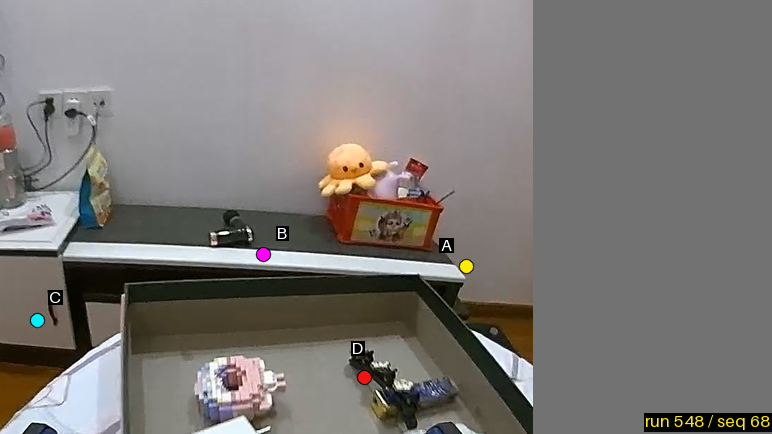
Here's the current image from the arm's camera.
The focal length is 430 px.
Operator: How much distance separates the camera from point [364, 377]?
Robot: Roughly 34.0 cm
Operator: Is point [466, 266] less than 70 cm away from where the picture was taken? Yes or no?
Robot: No
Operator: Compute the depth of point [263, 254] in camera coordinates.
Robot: Roughly 117.0 cm
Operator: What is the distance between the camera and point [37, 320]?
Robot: Roughly 111.4 cm
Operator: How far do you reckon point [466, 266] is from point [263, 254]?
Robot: Roughly 97.7 cm
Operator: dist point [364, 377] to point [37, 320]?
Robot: Roughly 109.4 cm
